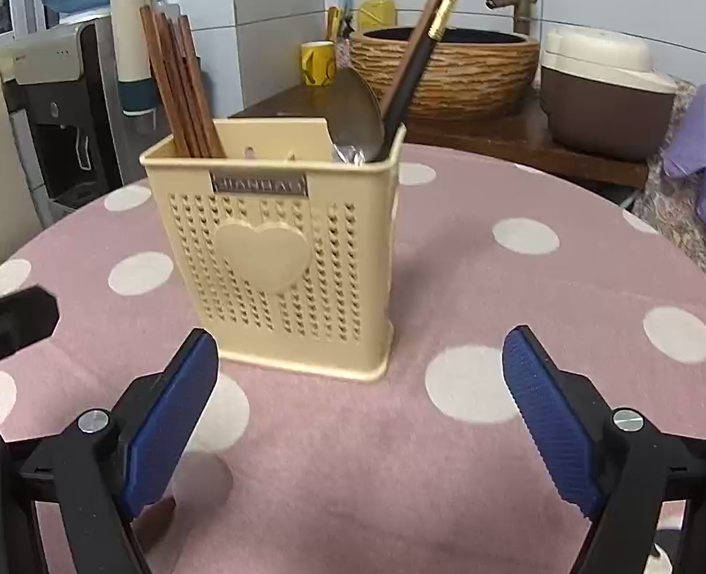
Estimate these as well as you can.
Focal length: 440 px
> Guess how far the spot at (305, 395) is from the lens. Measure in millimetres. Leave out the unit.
283
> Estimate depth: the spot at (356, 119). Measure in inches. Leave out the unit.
9
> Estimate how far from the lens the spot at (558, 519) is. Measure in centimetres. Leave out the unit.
20
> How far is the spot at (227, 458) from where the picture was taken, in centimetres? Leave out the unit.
24
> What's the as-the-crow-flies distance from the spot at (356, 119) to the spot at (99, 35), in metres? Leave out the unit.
0.71
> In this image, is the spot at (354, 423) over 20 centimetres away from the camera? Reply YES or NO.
YES
